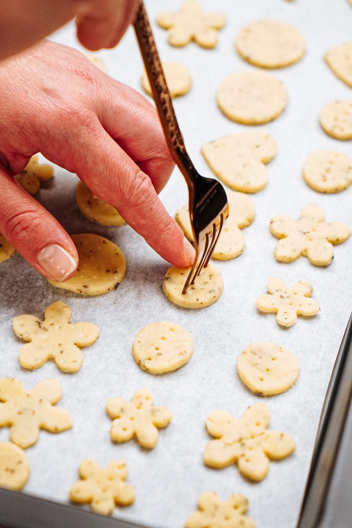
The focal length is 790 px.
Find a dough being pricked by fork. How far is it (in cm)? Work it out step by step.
Pixel: (196, 291)
Edges: (162, 287), (223, 287)
Apparent size = 223 - 162 = 61 px
Actual size ≈ 2.5 cm
Distance from the camera = focal length × actual size / apparent size = 790 × 2.5 / 61 = 32.4 cm
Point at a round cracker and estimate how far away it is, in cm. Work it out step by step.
Pixel: (95, 266)
Edges: (81, 294), (108, 240)
Apparent size = √((108 - 81)² + (294 - 240)²) = 60 px
Actual size ≈ 2.6 cm
Distance from the camera = focal length × actual size / apparent size = 790 × 2.6 / 60 = 34.2 cm
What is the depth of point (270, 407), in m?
0.302
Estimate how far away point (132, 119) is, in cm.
33.4
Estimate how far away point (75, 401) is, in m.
0.301
